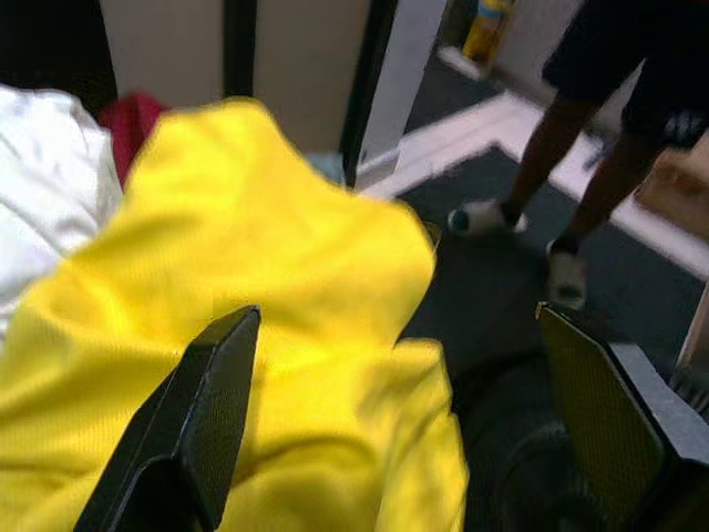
pixel column 230, row 191 depth value (m): 0.162
pixel column 53, row 459 ↔ pixel column 314, row 195 distance (m): 0.124
depth of pixel column 604, row 216 (m): 1.095
